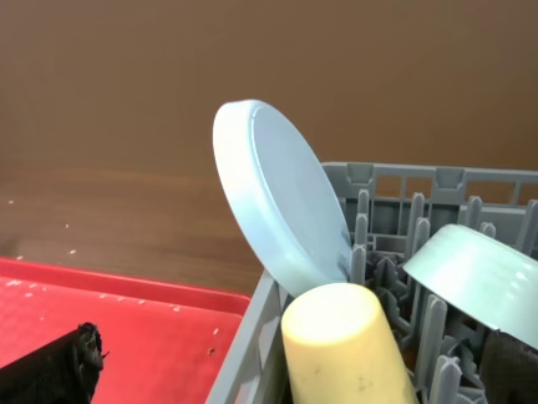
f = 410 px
Distance from the end of the fingers to the yellow cup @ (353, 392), please. [mm]

132

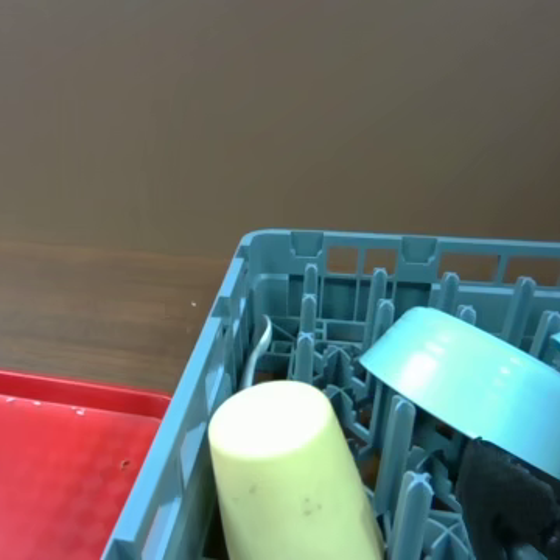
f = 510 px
Distance from the end of the fingers to the yellow cup, please. [mm]

125

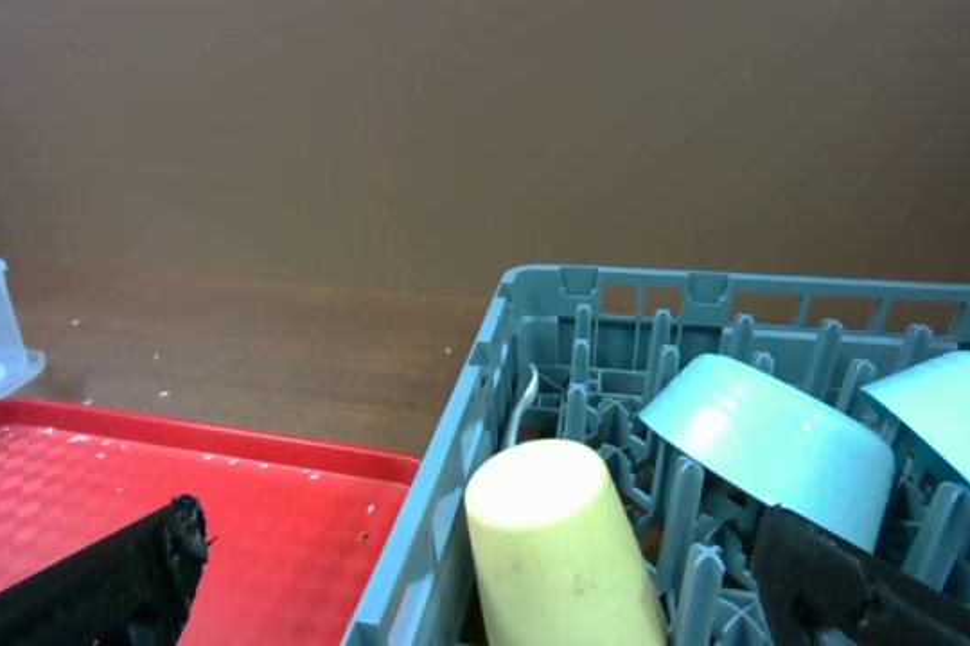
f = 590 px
Distance from the end of the fingers to the yellow cup, please. [mm]

126

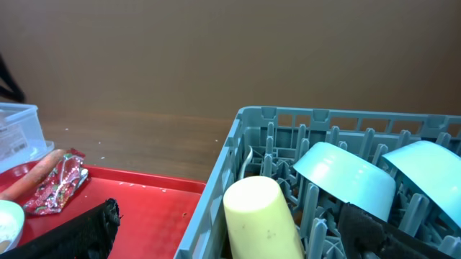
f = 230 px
Distance from the end of the fingers to the yellow cup, please. [mm]

126

